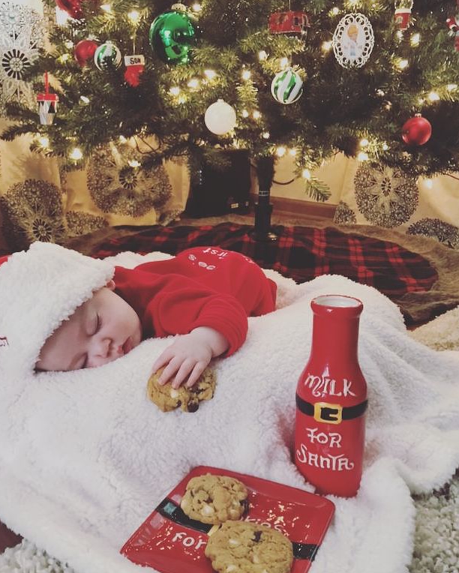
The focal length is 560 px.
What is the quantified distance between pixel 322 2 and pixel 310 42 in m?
0.20

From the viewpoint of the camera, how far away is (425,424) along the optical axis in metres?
0.82

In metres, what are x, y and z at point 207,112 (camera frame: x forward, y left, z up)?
(1.39, 0.06, 0.43)

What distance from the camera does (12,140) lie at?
6.56ft

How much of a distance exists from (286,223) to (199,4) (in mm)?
1029

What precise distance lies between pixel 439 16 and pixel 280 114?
2.02 ft

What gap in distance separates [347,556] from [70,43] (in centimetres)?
174

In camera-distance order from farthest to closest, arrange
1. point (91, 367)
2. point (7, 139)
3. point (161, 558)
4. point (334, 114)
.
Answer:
point (7, 139) > point (334, 114) > point (91, 367) > point (161, 558)

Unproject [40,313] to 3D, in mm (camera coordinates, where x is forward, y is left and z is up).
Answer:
(753, 258, -36)

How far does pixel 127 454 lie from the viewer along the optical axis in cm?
73

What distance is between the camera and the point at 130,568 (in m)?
0.56

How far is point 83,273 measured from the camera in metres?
0.81

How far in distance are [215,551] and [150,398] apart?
0.80ft

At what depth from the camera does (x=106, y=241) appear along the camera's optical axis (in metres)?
2.03

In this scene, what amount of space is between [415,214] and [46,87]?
59.6 inches

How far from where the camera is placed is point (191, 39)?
1.36 meters

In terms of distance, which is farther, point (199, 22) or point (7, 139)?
point (7, 139)

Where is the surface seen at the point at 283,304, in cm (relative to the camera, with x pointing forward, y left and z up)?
(121, -12, -4)

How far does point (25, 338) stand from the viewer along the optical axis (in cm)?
76

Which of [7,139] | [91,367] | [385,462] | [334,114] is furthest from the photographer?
[7,139]

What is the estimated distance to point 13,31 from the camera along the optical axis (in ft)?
6.69

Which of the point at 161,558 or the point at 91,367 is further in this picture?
the point at 91,367

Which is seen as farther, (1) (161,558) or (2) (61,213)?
(2) (61,213)
